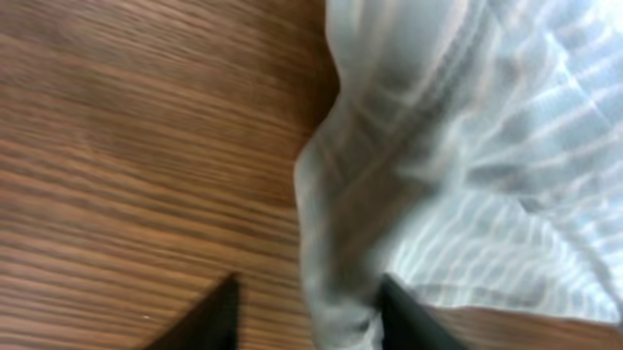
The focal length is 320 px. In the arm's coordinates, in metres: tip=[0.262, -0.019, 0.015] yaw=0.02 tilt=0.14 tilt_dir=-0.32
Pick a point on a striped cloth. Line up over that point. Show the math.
Striped cloth: at (459, 171)
Going straight down, the gripper lands at: (300, 231)
Gap right in the picture ≈ 0.058 m
Gap up in the picture ≈ 0.022 m
Picture right, in the arm's axes = (cos(yaw), sin(yaw)) = (cos(0.02), sin(0.02)) = (1.000, 0.020)
Picture up, in the arm's axes = (-sin(yaw), cos(yaw)) = (-0.020, 1.000)
Move = gap right × picture right + gap up × picture up = 0.058 × (1.000, 0.020) + 0.022 × (-0.020, 1.000) = (0.058, 0.023) m
New position = tip + move = (0.262, -0.019) + (0.058, 0.023) = (0.320, 0.004) m
Length of the move = √(0.058² + 0.023²) = 0.062 m
Lined up before moving (within 0.02 m)? 0.062 ≥ 0.02, so no
